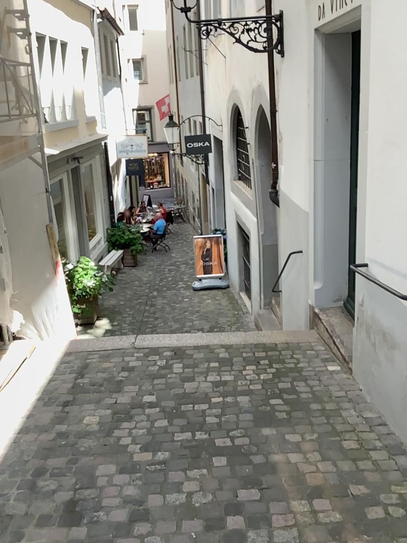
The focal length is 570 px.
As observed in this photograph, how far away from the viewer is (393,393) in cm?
307

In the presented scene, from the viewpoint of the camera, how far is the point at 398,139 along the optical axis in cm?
278

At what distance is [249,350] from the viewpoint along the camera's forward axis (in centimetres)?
470

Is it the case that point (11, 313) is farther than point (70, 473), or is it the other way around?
point (11, 313)

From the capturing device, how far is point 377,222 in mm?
3200

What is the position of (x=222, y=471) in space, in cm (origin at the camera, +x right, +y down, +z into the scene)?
(9, 98, 284)

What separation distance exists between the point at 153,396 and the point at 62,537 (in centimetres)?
149

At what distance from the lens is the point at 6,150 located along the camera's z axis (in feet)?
16.3

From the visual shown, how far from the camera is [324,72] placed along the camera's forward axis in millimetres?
4611

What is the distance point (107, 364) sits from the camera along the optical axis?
456 centimetres

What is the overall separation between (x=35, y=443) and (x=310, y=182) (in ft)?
9.98

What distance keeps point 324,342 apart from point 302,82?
2.24 metres

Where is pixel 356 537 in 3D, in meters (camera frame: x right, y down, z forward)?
(0.61, 1.05, 2.28)

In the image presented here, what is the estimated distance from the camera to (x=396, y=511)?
244 centimetres

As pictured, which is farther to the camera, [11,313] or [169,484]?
[11,313]

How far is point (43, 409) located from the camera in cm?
372

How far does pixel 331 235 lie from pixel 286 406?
188 centimetres

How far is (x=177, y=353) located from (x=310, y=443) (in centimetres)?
185

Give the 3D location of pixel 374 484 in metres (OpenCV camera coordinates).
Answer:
(0.79, 0.98, 2.65)

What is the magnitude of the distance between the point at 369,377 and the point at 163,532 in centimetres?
177
